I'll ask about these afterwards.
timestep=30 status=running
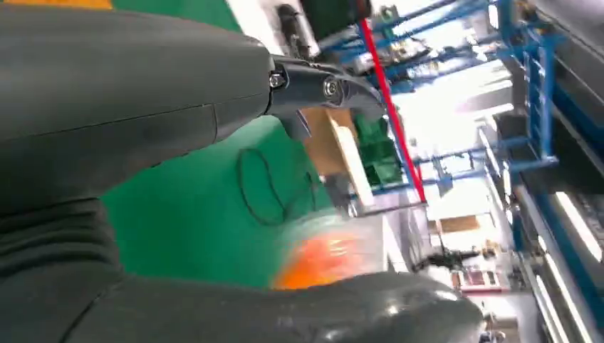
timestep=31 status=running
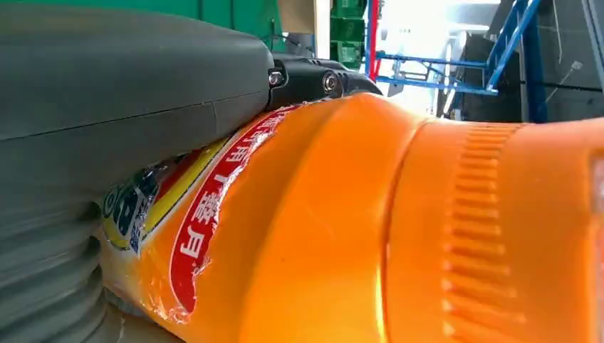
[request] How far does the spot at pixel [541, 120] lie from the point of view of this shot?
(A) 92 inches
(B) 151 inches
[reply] B
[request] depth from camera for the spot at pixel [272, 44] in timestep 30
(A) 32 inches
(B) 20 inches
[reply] A
